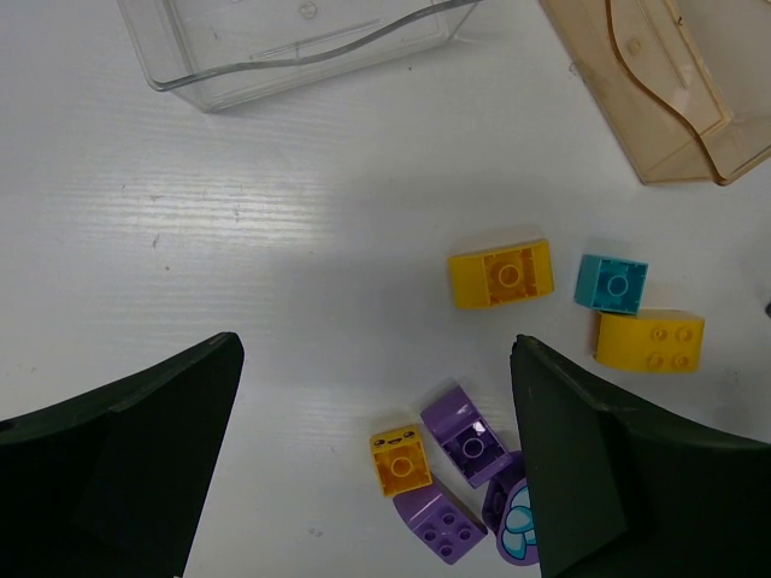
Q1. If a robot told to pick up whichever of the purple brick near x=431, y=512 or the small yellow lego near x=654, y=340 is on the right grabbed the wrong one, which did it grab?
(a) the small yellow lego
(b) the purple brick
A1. b

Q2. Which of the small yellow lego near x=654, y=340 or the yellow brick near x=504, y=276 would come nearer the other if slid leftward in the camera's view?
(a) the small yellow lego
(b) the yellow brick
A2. a

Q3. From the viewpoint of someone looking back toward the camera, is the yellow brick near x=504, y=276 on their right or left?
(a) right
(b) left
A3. b

